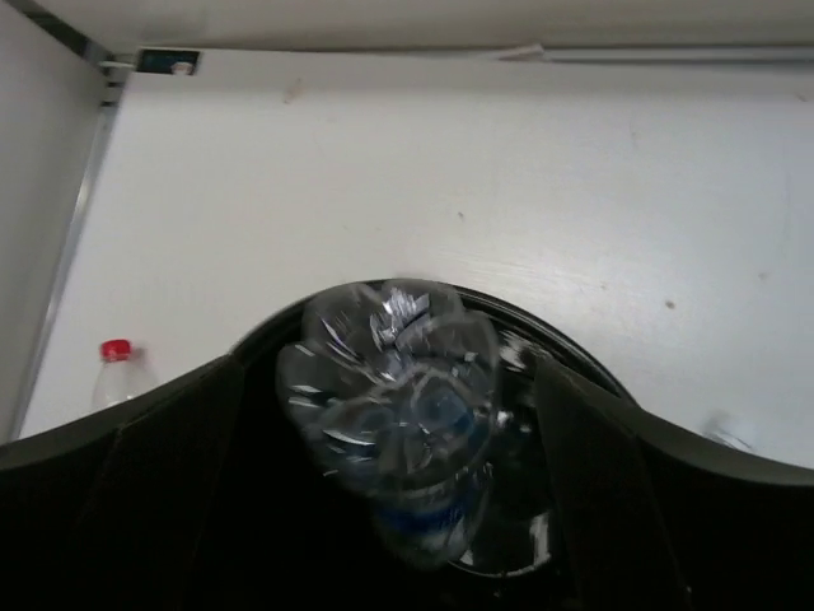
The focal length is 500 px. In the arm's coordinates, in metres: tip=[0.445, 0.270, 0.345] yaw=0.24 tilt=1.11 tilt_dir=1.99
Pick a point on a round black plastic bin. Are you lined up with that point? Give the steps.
Round black plastic bin: pixel (286, 560)
Going straight down, the gripper lands at: (517, 398)
Gap right in the image ≈ -0.123 m
Gap up in the image ≈ -0.105 m
Image right, in the arm's axes = (cos(yaw), sin(yaw)) = (cos(0.24), sin(0.24)) = (0.971, 0.238)
Image up, in the arm's axes = (-sin(yaw), cos(yaw)) = (-0.238, 0.971)
Move = gap right × image right + gap up × image up = -0.123 × (0.971, 0.238) + (-0.105) × (-0.238, 0.971) = (-0.094, -0.131) m
Target = tip + move = (0.445, 0.270) + (-0.094, -0.131) = (0.351, 0.139) m
Length of the move = √((-0.094)² + (-0.131)²) = 0.161 m
Lined up (within 0.02 m)? 0.161 ≥ 0.02, so no
